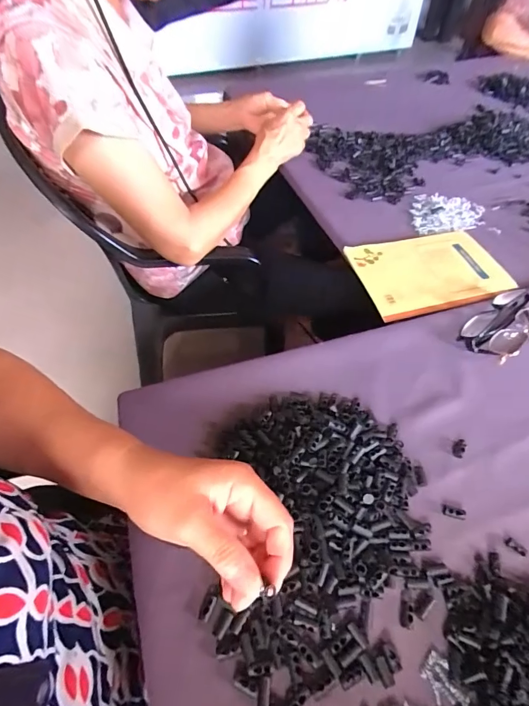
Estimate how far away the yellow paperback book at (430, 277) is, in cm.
56.3
